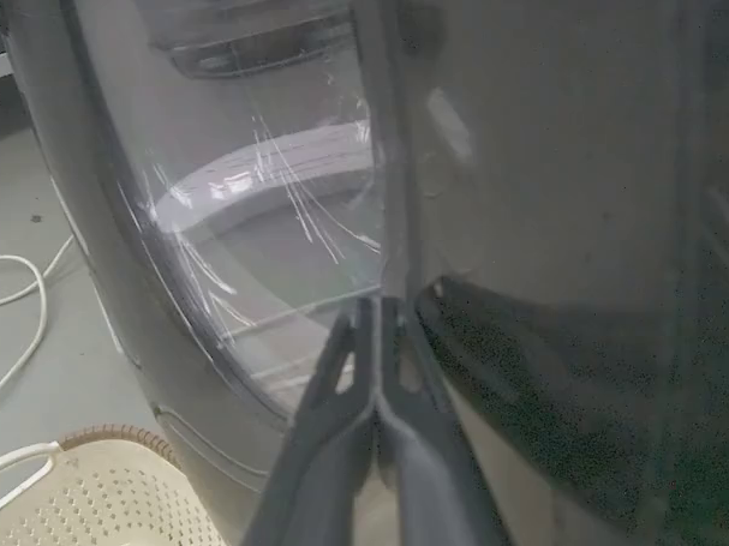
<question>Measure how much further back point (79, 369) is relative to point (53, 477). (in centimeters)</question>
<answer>25.1 cm</answer>
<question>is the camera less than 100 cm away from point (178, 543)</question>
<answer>yes</answer>
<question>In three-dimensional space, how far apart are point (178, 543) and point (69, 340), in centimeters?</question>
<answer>34.7 cm</answer>
